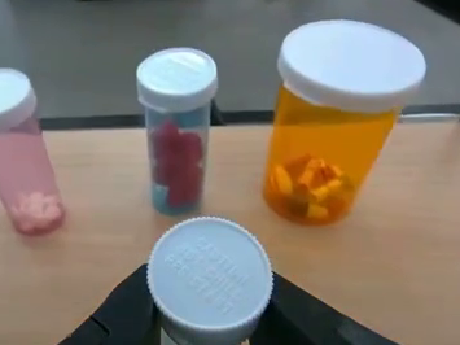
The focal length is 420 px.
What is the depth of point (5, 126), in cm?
13.0
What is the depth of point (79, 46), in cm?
201.7
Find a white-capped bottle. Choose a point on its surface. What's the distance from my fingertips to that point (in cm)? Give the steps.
Where the fingertips would meet: at (214, 287), depth ≈ 10.9 cm
White-capped bottle: at (210, 293), depth ≈ 8.6 cm
Ahead = object depth - fingertip depth = 8.6 - 10.9 = -2.3 cm
Right of the fingertips ≈ -0.3 cm
Down from the fingertips ≈ -0.3 cm
Distance = sqrt(ahead^2 + right^2 + down^2) = sqrt((-2.3)^2 + (-0.3)^2 + (-0.3)^2) = 2.3 cm
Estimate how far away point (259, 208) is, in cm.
18.1
